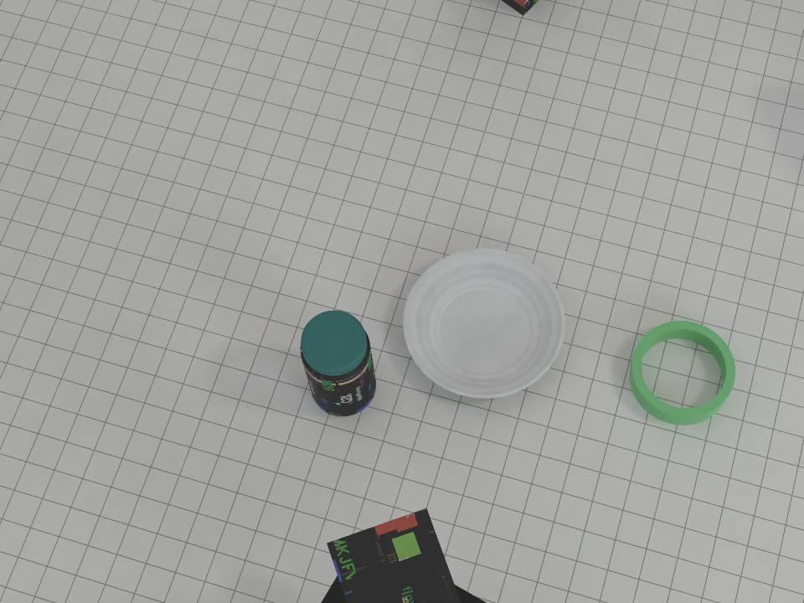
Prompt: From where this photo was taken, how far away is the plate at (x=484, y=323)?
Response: Around 4.4 feet.

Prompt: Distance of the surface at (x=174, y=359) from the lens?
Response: 4.4 feet from the camera.

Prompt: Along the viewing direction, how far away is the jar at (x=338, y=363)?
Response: I'd estimate 3.9 feet.

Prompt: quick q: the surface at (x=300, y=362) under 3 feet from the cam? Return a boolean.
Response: False

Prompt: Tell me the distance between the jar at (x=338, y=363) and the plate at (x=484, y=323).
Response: It comes to 0.6 feet.

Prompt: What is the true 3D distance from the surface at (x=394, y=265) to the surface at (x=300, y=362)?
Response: Just about 0.4 feet.

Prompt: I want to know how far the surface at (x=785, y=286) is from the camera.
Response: Depth: 4.4 feet.

